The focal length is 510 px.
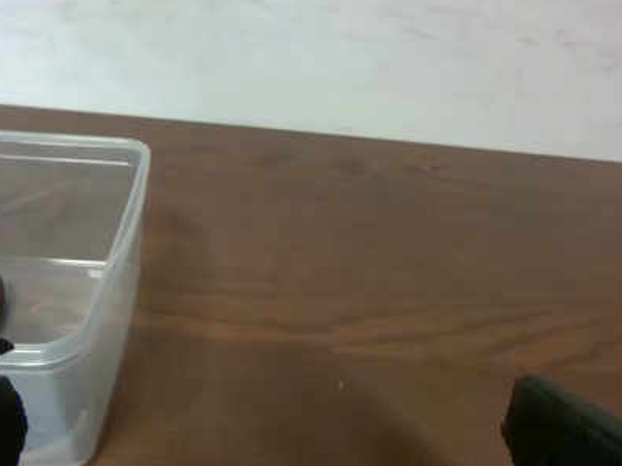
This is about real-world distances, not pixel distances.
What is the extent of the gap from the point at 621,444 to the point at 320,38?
0.515 m

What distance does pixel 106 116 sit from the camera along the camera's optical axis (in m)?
0.574

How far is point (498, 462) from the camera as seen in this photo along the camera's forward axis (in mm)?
287

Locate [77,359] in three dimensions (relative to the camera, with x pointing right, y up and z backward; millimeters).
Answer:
(-93, -50, -192)

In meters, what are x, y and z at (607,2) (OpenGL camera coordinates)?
(0.296, 0.233, -0.538)

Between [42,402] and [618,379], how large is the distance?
1.148 ft

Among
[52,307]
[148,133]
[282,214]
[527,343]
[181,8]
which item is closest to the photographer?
[52,307]

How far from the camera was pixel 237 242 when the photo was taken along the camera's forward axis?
1.370 ft

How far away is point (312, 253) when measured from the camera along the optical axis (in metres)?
0.420

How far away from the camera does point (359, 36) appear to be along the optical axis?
534mm

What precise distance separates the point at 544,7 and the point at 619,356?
35.4 centimetres

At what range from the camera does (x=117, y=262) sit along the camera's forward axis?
230 mm

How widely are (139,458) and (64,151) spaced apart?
194 millimetres

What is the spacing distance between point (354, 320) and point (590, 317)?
0.185 metres

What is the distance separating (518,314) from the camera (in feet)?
1.291

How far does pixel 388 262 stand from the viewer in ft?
1.392

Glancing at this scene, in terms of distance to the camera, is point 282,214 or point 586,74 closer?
point 282,214

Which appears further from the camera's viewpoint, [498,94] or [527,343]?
[498,94]

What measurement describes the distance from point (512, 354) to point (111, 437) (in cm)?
26.2

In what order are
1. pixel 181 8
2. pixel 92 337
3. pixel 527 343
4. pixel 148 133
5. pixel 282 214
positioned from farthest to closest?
pixel 148 133, pixel 181 8, pixel 282 214, pixel 527 343, pixel 92 337

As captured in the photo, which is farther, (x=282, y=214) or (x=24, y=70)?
(x=24, y=70)

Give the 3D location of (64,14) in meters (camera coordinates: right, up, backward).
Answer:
(-0.257, 0.228, -0.502)

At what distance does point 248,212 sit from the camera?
0.458 m
